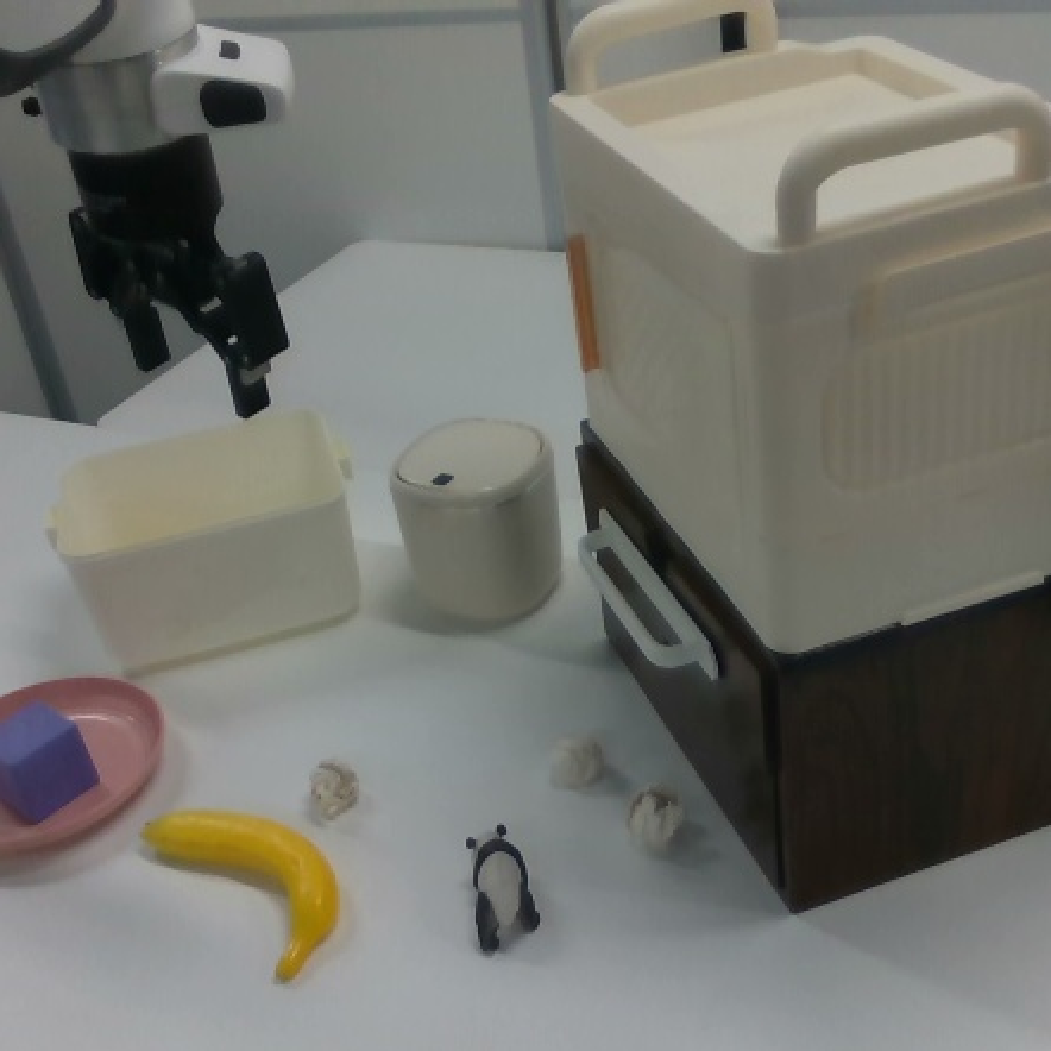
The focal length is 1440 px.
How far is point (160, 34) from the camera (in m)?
0.716
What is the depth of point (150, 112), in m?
0.730
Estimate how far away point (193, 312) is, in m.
0.808
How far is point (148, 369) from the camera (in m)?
0.899
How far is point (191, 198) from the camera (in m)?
0.775
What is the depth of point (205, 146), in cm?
77.6
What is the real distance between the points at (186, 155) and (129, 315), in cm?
14.4
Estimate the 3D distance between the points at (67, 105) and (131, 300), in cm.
14.9
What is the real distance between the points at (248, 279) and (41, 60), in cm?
16.5
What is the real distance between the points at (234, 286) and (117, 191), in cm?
7.6
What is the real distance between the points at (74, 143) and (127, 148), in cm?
2.8
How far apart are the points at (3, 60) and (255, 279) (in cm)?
18.7
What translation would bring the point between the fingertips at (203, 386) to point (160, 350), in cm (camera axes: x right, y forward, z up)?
-3.1, 2.0, 2.5
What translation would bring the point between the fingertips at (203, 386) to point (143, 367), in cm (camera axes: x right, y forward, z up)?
-4.0, 1.4, 1.4
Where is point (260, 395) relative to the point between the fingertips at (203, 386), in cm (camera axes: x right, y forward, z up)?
4.2, -3.6, -1.0
